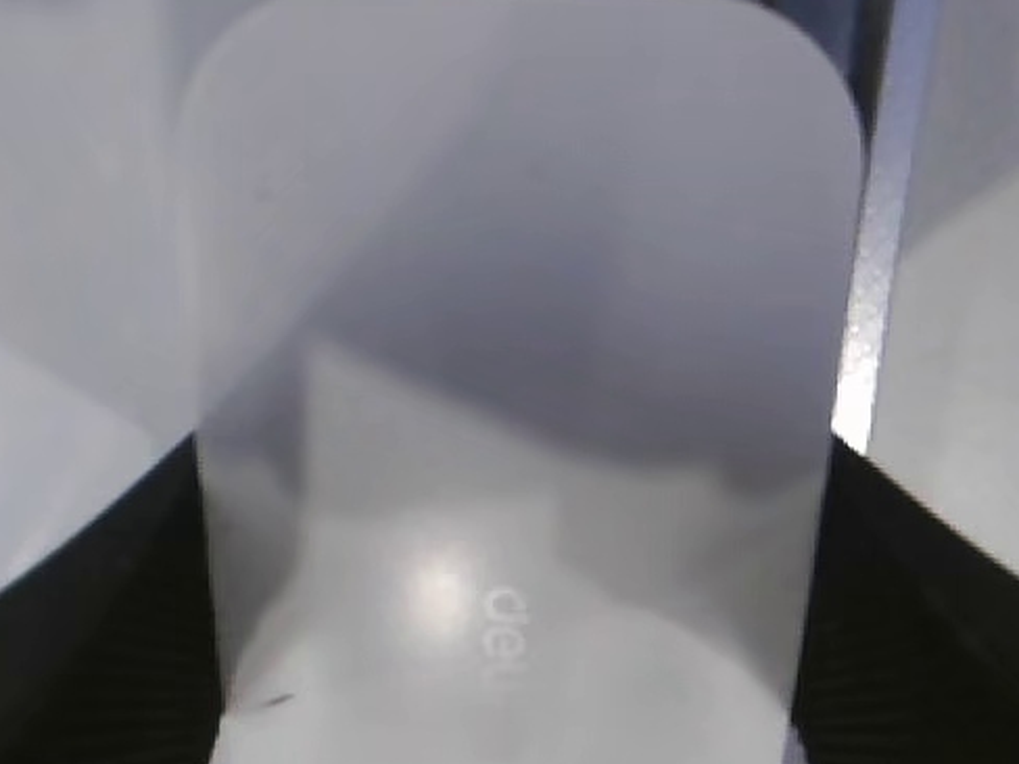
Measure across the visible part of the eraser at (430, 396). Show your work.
Physical size ≈ 5.7 cm
Edges: (209, 396), (832, 396)
Size in the image = 832 − 209 = 623 px
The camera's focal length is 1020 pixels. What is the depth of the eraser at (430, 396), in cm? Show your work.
Distance from the camera = focal length × physical size / size in the image = 1020 × 5.7 / 623 = 9.3 cm
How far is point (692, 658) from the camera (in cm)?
10.3
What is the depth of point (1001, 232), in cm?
13.0
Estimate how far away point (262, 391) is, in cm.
9.5
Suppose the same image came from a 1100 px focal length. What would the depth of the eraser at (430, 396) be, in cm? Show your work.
Distance from the camera = focal length × physical size / size in the image = 1100 × 5.7 / 623 = 10.1 cm
